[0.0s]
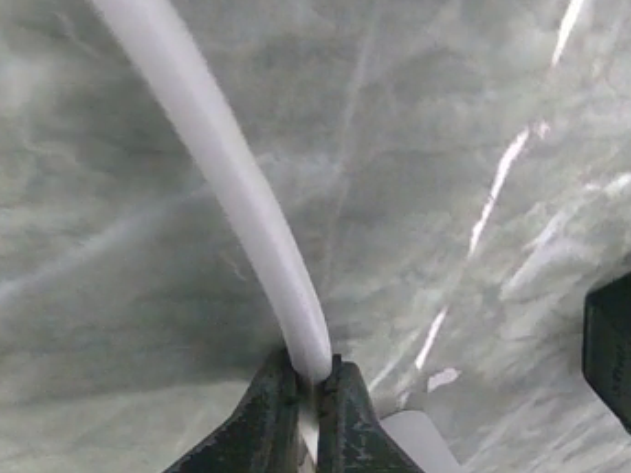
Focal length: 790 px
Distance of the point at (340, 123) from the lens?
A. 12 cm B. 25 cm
A
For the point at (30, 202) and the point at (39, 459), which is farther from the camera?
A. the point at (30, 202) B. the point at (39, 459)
B
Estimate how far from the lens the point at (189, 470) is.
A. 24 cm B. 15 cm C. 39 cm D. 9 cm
D
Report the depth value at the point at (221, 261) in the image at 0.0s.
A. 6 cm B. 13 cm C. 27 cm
B
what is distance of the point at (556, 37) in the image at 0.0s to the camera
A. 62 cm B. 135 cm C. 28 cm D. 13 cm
D
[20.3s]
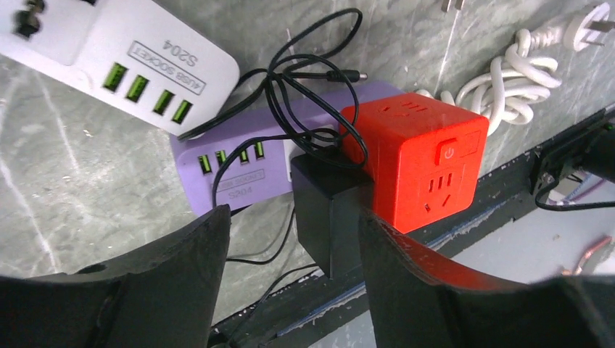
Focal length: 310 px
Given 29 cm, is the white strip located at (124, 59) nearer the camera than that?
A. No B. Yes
B
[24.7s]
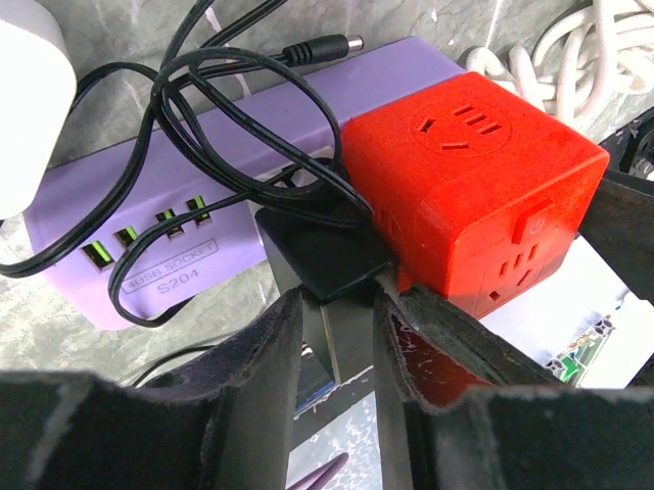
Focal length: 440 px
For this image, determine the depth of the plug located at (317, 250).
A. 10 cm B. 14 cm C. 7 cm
B
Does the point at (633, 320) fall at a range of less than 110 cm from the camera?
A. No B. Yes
B
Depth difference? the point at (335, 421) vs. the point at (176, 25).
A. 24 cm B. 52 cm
A
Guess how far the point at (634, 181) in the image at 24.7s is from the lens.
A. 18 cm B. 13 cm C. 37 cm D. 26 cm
B
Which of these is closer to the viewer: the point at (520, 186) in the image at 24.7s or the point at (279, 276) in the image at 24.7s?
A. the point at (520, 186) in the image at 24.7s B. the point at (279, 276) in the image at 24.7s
A
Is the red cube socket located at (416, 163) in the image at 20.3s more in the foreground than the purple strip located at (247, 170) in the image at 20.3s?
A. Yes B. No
A
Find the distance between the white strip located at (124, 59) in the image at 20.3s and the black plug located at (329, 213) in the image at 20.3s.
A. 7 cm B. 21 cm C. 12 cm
C
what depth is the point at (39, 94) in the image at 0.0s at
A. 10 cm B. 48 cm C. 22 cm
A
